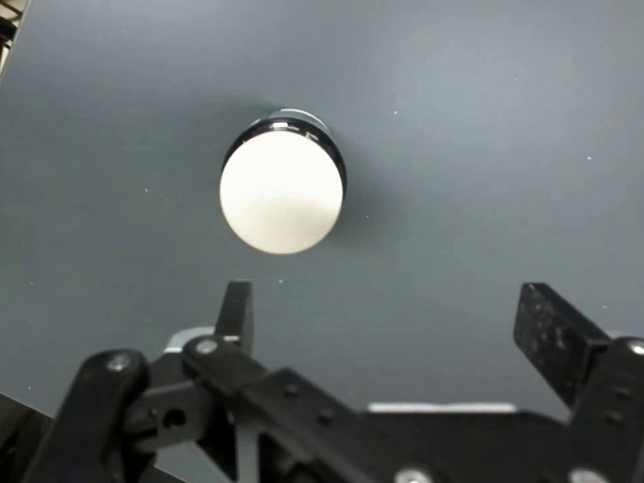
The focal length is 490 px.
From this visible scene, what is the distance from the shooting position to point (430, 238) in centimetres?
35.4

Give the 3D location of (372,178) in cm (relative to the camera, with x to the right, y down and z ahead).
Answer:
(3.4, -4.3, 34.0)

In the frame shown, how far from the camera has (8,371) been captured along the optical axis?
1.227ft

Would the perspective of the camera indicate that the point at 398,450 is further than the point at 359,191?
No

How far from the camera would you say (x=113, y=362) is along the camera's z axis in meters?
0.103

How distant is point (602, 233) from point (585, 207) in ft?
0.080

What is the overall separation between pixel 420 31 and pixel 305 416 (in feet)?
0.941

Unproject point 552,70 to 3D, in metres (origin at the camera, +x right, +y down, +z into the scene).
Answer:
(0.146, -0.109, 0.323)

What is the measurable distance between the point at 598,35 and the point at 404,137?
0.132 metres

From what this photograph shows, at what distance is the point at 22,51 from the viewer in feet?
1.005

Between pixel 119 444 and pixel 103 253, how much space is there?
0.292 metres

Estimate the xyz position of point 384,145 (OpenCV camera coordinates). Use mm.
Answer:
(42, -64, 334)

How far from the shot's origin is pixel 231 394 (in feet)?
0.308

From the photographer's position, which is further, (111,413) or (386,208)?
(386,208)

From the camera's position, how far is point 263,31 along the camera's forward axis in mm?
309

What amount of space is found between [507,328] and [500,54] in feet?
0.641

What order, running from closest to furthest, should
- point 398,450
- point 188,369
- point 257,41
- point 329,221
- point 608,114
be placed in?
point 398,450
point 188,369
point 329,221
point 257,41
point 608,114

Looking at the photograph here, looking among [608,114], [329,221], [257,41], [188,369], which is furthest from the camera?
[608,114]

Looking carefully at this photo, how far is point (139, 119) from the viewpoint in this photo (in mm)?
322

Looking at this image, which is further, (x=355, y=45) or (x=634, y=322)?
(x=634, y=322)

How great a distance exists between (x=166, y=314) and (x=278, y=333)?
0.086m

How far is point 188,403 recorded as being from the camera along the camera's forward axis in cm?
11.2

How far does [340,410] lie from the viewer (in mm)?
87
